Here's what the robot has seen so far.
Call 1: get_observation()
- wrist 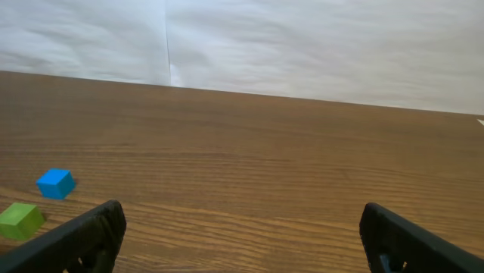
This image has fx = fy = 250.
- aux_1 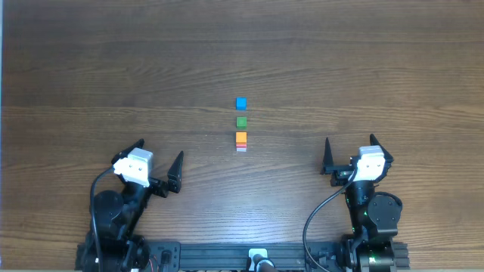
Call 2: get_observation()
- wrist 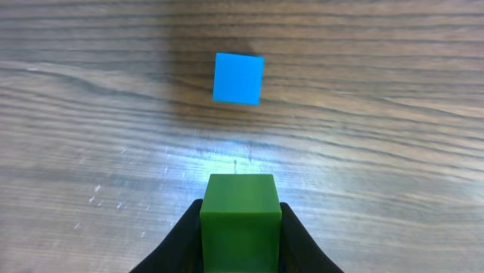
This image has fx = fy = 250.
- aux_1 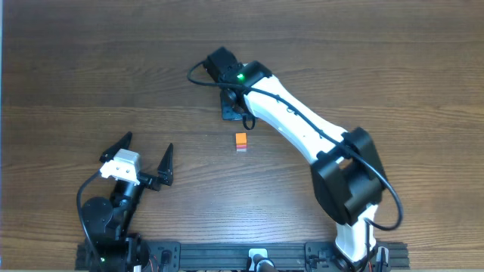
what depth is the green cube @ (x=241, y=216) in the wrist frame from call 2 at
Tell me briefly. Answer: Looks like 7.8 cm.
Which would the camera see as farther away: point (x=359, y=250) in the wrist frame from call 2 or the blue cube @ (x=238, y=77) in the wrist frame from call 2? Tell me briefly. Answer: Point (x=359, y=250) in the wrist frame from call 2 is further away.
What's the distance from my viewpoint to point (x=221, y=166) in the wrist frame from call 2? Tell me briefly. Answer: 17.9 cm or so.
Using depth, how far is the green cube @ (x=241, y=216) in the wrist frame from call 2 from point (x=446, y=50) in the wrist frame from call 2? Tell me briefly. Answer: Roughly 18.0 cm.
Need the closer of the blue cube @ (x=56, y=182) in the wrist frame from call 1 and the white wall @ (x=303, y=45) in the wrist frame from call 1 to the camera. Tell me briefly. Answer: The blue cube, it seems.
